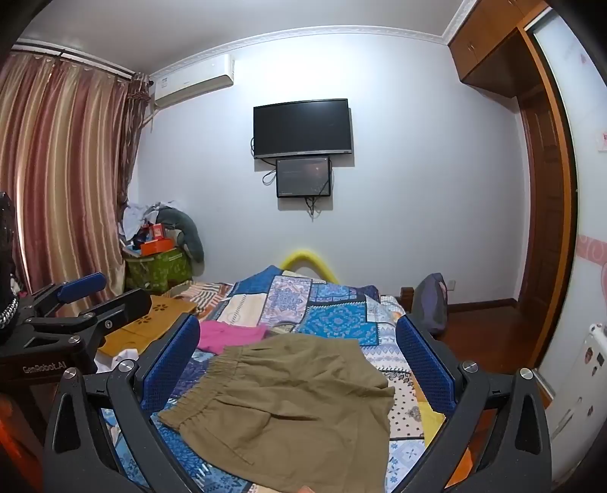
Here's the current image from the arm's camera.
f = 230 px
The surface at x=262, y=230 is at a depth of 72.8 inches.
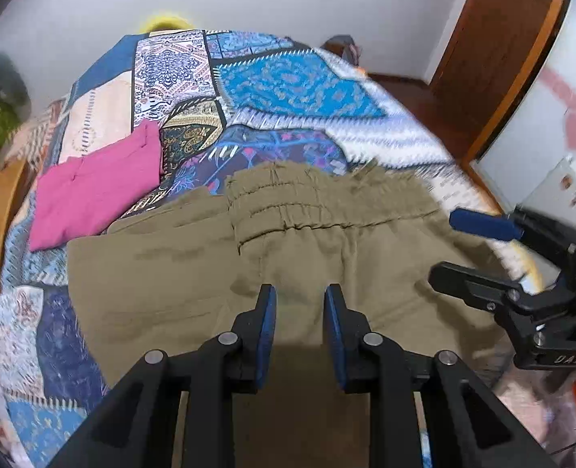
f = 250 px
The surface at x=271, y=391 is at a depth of 3.9 inches.
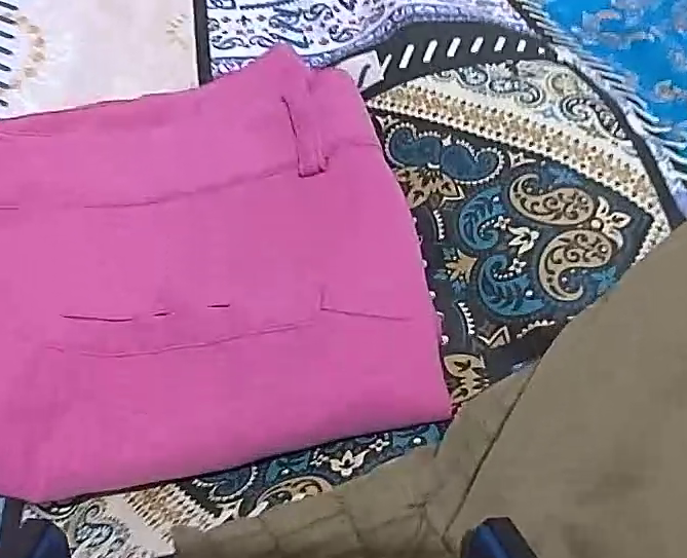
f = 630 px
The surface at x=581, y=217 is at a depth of 7.6 inches.
